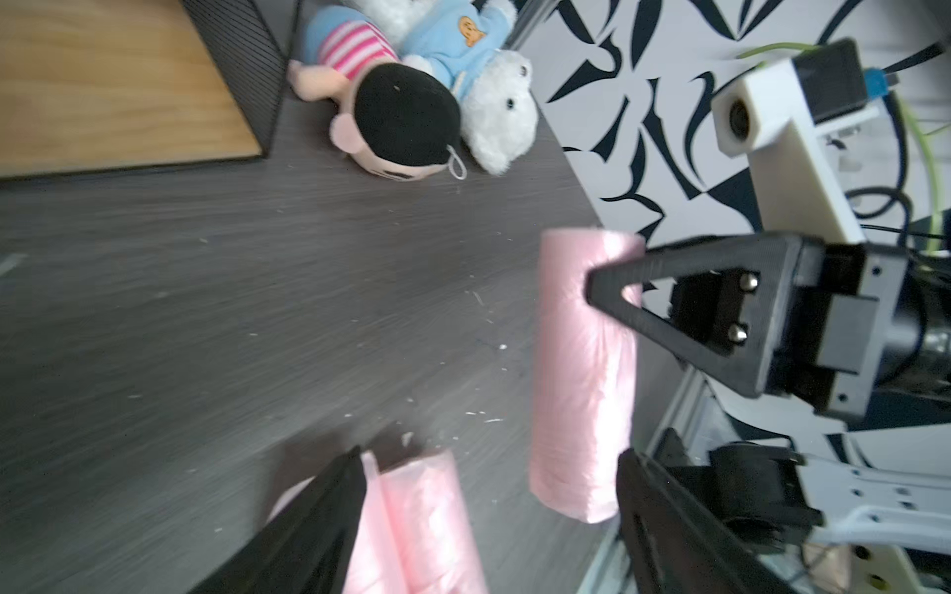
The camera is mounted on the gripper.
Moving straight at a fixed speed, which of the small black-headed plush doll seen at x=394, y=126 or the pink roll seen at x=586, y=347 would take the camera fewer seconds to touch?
The pink roll
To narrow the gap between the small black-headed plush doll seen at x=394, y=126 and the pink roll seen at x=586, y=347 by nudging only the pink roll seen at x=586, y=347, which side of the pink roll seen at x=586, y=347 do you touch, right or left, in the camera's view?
Right
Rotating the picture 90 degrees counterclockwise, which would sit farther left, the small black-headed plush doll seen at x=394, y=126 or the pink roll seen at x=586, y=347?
The small black-headed plush doll
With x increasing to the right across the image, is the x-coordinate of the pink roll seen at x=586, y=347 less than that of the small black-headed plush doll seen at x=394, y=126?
No
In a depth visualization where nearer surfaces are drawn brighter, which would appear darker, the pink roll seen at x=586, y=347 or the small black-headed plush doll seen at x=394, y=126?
The small black-headed plush doll
